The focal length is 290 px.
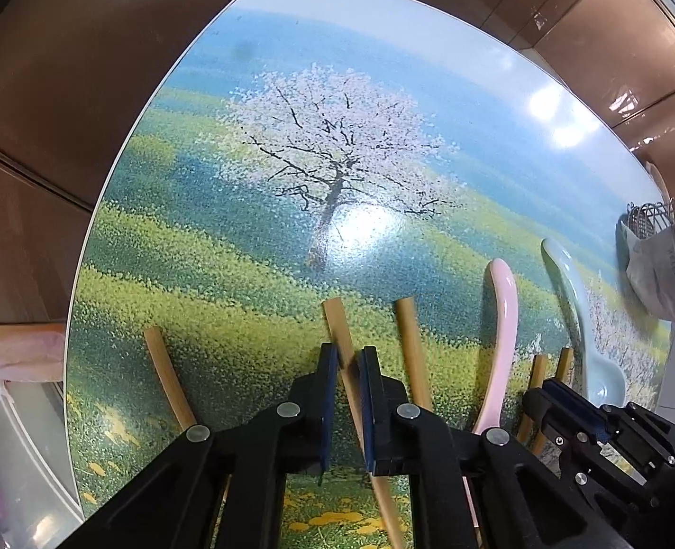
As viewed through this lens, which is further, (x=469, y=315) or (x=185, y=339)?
(x=469, y=315)

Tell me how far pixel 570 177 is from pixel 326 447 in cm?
24.3

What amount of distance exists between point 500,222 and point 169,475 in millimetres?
186

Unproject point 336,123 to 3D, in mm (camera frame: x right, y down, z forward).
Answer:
(-1, -80, 140)

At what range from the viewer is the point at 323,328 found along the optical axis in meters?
0.129

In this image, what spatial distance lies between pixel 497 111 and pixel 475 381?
0.584ft

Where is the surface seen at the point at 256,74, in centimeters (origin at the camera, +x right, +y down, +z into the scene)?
(-4.8, -11.6, 13.7)

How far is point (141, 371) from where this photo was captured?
0.373 feet

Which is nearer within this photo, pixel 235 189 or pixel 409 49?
pixel 235 189

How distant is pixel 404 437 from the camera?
0.072 m

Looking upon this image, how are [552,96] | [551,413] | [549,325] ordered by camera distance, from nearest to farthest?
[551,413], [549,325], [552,96]

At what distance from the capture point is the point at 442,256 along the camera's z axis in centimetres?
14.1

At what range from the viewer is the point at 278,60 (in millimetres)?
140

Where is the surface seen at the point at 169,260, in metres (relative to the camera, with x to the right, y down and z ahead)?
(-0.079, -0.007, 0.121)

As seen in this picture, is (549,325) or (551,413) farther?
(549,325)

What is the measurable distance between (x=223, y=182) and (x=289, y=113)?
51mm

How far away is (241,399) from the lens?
0.394 ft

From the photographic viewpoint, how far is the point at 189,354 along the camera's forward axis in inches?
4.68

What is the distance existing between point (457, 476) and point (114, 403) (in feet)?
0.515

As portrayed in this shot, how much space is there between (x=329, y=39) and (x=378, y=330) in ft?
0.596

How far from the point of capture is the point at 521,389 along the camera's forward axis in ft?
0.462

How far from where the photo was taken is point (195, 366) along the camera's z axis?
4.67 inches

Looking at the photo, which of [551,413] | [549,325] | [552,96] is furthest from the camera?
[552,96]
